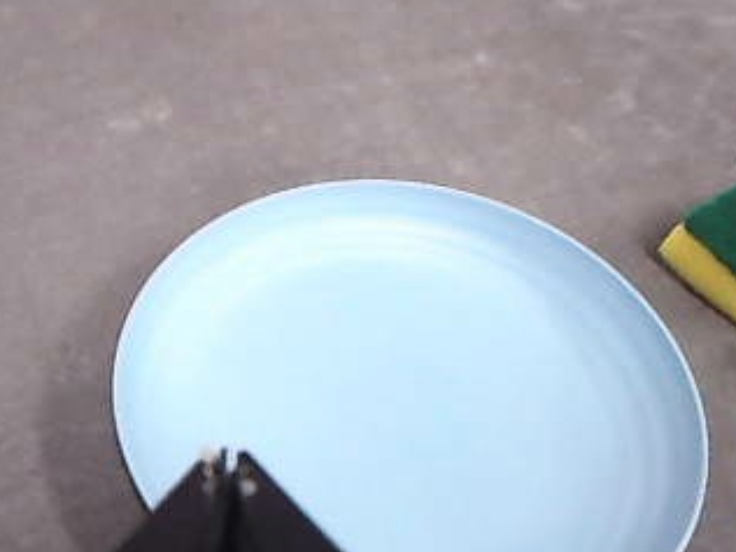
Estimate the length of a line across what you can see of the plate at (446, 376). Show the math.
Real size ≈ 20.6 cm
Edge pixels: (155, 273), (693, 525)
Apparent size = √((693 - 155)² + (525 - 273)²) = 594 px
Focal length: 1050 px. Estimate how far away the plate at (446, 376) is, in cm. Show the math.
Depth = focal length · real size / apparent size = 1050 · 20.6 / 594 = 36.4 cm
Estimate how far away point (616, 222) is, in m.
0.47
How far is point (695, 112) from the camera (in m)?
0.52
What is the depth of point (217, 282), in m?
0.42
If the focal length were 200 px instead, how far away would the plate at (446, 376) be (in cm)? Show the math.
Depth = focal length · real size / apparent size = 200 · 20.6 / 594 = 6.9 cm
